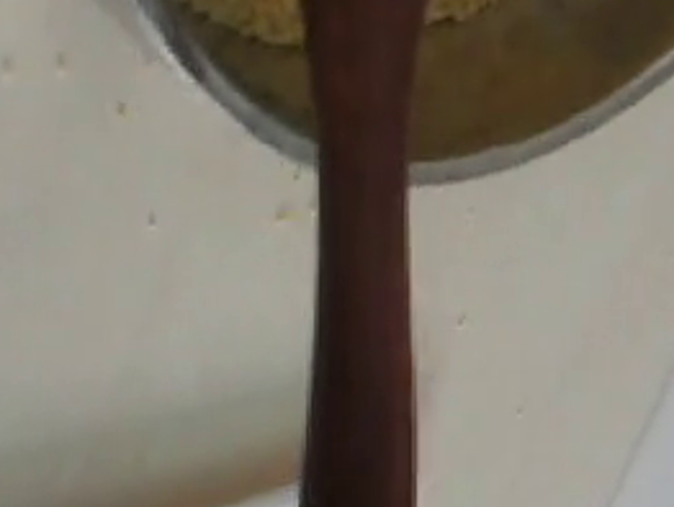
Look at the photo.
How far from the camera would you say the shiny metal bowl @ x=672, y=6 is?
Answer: 17.6 centimeters
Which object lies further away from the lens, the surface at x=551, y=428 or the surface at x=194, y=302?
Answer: The surface at x=551, y=428
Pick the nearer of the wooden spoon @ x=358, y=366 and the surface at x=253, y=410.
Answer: The wooden spoon @ x=358, y=366
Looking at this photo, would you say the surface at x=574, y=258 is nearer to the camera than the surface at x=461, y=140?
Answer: Nope
